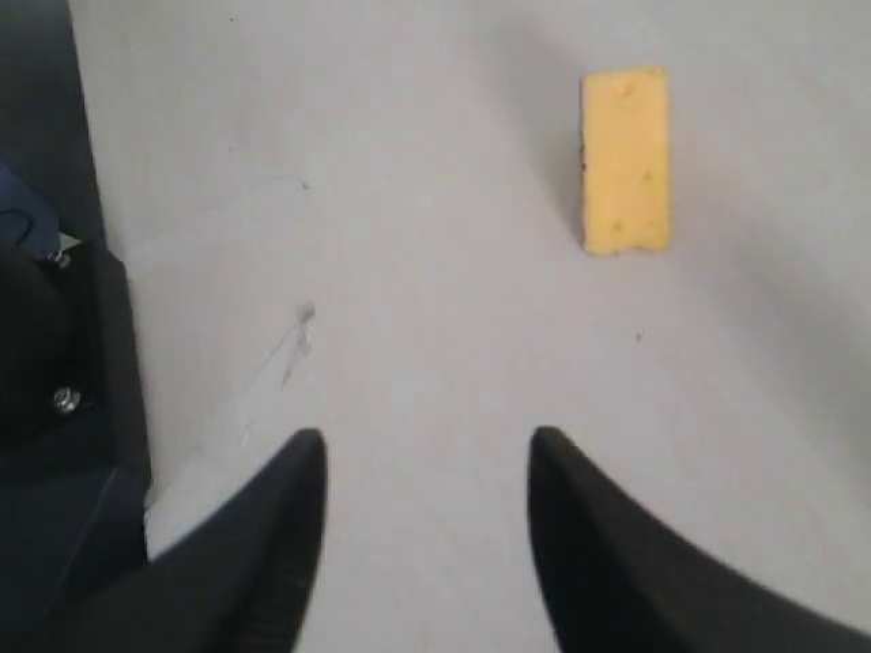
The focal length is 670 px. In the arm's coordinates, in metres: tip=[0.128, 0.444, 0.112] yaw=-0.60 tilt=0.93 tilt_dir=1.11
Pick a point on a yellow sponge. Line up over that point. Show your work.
Yellow sponge: pixel (625, 162)
Going straight down, the gripper lands at: (495, 596)
Error right in the image ≈ 0.061 m
Error up in the image ≈ 0.150 m
Image right, in the arm's axes = (cos(yaw), sin(yaw)) = (cos(-0.60), sin(-0.60)) = (0.825, -0.565)
Image up, in the arm's axes = (-sin(yaw), cos(yaw)) = (0.565, 0.825)
Move = error right · image right + error up · image up = 0.061 · (0.825, -0.565) + 0.150 · (0.565, 0.825) = (0.135, 0.089) m
Target = tip + move = (0.128, 0.444) + (0.135, 0.089) = (0.263, 0.533) m
Distance to move = √(0.135² + 0.089²) = 0.162 m
Lined up already (within 0.02 m)? 0.162 ≥ 0.02, so no
